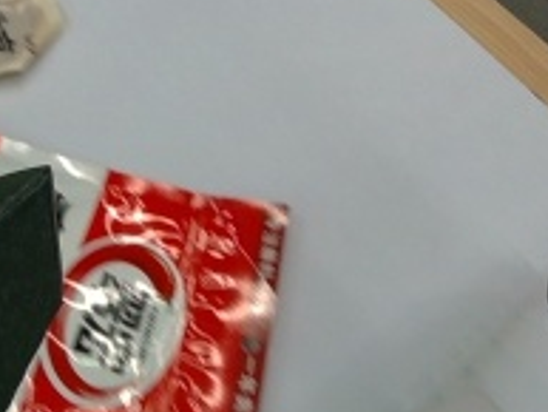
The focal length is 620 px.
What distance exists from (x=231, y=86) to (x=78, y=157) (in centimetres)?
10.8

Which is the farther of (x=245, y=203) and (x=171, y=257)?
(x=245, y=203)

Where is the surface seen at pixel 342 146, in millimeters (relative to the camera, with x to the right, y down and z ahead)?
(42, -38, 385)

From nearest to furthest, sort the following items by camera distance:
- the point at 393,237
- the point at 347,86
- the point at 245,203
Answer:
1. the point at 245,203
2. the point at 393,237
3. the point at 347,86

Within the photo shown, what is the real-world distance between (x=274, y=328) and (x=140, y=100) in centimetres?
15.4

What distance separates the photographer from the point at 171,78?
1.238ft

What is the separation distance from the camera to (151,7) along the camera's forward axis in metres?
0.402

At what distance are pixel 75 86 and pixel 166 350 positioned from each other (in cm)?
16.6

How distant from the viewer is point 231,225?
33.0 cm

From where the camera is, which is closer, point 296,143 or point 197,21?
point 296,143

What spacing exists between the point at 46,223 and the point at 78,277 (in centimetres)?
21.9

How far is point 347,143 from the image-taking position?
387mm

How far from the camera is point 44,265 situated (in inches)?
3.54

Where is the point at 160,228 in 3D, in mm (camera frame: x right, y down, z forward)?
(-60, 11, 324)

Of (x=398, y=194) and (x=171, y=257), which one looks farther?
(x=398, y=194)

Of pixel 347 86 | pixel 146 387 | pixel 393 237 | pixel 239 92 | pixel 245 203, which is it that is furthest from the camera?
pixel 347 86

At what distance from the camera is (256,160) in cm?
36.2

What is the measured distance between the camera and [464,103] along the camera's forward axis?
432 mm

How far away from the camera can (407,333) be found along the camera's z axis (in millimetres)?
334

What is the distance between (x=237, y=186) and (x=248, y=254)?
0.047 meters

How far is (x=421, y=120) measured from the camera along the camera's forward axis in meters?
0.413

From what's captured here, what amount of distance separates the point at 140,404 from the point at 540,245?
10.07 inches

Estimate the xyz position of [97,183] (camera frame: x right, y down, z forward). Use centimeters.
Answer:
(-9.5, -1.3, 32.7)
